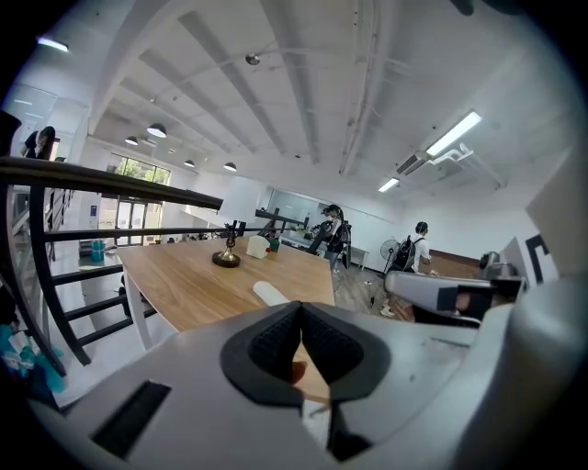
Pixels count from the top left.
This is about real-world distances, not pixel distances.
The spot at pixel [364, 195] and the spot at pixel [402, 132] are 2.79 metres apart.
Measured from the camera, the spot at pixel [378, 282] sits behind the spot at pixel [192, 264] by 3.30 metres.
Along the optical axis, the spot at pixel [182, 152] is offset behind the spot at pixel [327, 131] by 1.56 metres.
